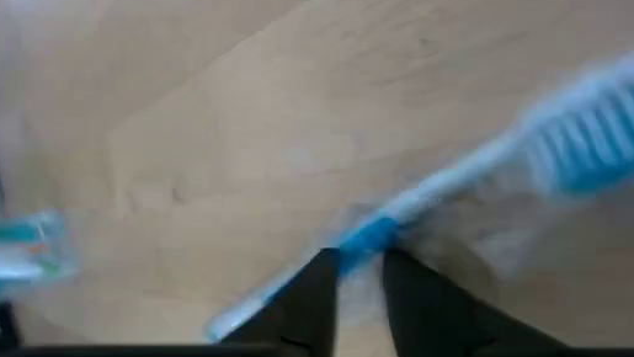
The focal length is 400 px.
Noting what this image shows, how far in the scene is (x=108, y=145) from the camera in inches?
5.97

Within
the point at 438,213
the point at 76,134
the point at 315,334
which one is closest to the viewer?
the point at 315,334

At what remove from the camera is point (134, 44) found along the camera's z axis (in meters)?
0.127

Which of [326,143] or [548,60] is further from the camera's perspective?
[326,143]

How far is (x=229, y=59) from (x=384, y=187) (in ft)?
0.176

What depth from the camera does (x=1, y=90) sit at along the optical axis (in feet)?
0.649

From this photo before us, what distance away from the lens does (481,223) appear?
79mm

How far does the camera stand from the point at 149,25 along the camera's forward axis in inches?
4.76

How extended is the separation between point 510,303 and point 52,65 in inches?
7.09

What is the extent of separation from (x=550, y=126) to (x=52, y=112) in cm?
18.4

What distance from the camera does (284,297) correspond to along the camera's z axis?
0.074 meters

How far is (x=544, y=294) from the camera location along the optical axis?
0.076 meters

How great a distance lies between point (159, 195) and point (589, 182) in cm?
12.7

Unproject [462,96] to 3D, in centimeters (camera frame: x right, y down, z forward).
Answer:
(2.7, -1.5, 7.4)

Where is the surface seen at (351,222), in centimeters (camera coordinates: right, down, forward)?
(0.8, 1.1, 9.6)

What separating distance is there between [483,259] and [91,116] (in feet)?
0.477

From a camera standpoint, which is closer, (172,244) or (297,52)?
(297,52)

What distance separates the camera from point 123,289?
173mm

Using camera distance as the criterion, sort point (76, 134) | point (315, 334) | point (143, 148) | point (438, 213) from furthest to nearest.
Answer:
point (76, 134), point (143, 148), point (438, 213), point (315, 334)

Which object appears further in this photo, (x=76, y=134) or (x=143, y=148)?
(x=76, y=134)

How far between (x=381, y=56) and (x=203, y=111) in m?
0.059

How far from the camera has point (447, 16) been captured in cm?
7.4

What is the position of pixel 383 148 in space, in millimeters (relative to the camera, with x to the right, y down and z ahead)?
(14, -6, 86)
